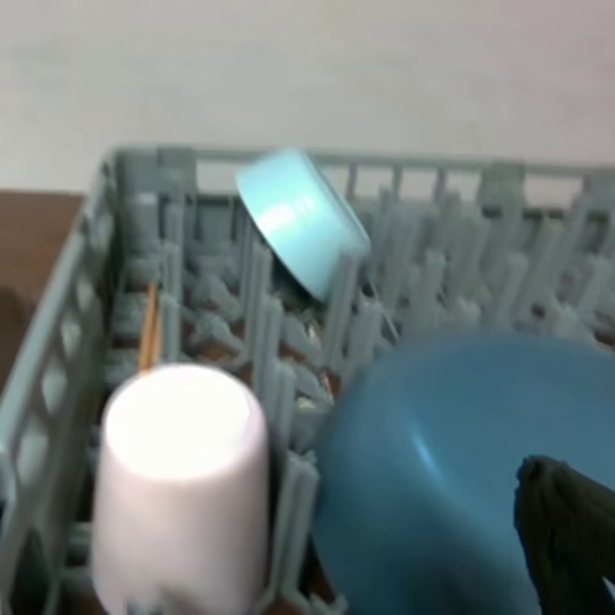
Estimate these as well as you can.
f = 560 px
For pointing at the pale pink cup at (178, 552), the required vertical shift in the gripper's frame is down.
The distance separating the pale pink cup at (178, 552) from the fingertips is 0.10 meters.
